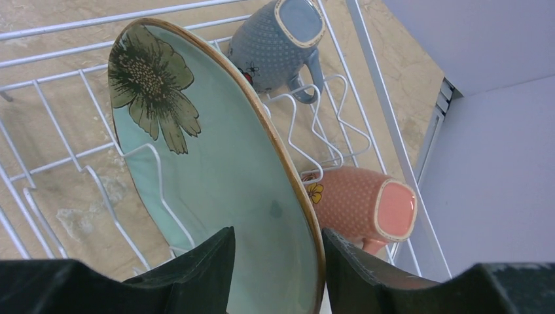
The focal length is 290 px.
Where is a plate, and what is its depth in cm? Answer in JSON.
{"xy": [188, 110], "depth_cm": 16.1}
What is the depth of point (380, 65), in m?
0.423
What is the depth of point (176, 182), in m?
0.210
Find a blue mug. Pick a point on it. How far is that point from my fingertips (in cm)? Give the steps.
Where the fingertips would meet: at (278, 230), depth ≈ 14.6 cm
Blue mug: at (276, 38), depth ≈ 20.9 cm
Ahead = object depth - fingertip depth = 20.9 - 14.6 = 6.3 cm
Right of the fingertips ≈ -0.2 cm
Down from the fingertips ≈ -12.6 cm
Total distance = √(ahead² + right² + down²) = √(6.3² + (-0.2)² + (-12.6)²) = 14.1 cm
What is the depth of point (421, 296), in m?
0.044
